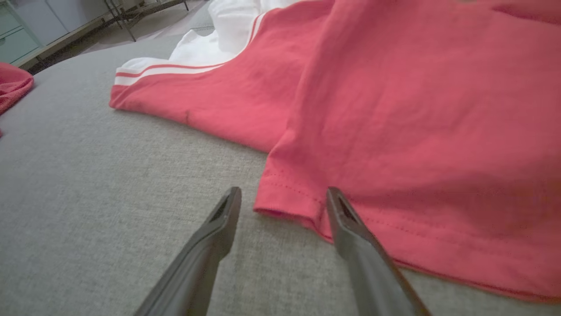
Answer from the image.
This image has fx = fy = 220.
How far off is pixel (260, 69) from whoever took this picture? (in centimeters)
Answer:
Pixel (260, 69) sits about 14.8 cm away.
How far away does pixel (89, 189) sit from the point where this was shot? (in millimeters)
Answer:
About 150 mm from the camera.
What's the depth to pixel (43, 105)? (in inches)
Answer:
Around 10.6 in.
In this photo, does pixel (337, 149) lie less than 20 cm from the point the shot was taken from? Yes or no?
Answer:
Yes
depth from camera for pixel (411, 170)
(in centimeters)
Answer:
Somewhere near 9.5 cm.
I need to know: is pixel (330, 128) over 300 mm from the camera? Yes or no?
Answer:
No
